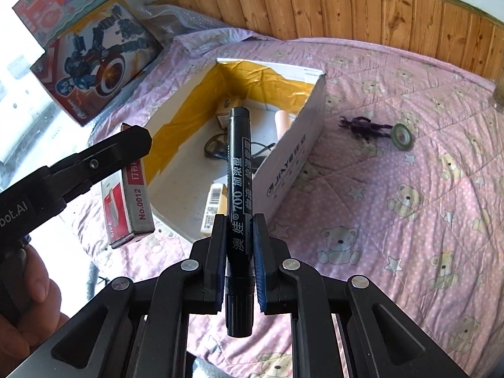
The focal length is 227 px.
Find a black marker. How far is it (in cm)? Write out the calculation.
Position in the image: (238, 183)
Endpoints: (227, 221), (253, 222)
Size in the image = √((253 − 227)² + (222 − 221)²) = 26 px
Physical size ≈ 1.3 cm
Depth = focal length × physical size ÷ size in the image = 227 × 1.3 ÷ 26 = 11.4 cm
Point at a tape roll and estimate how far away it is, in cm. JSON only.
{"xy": [402, 136], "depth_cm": 32.3}
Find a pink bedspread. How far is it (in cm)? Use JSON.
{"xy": [423, 212], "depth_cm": 24.9}
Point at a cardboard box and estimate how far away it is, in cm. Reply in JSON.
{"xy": [290, 153], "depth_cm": 28.4}
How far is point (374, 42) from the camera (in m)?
0.511
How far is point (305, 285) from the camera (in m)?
0.066
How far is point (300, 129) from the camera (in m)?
0.281
